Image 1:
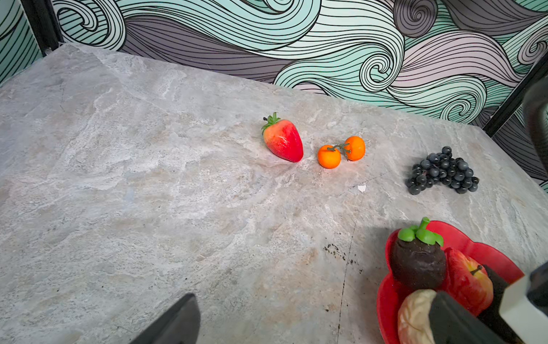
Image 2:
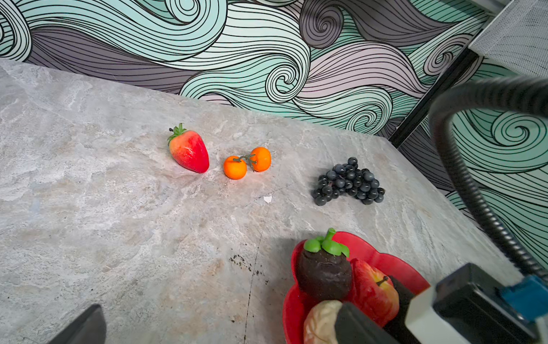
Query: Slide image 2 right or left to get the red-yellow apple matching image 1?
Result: Right
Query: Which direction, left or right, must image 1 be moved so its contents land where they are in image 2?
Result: Left
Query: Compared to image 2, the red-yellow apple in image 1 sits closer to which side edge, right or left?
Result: Right
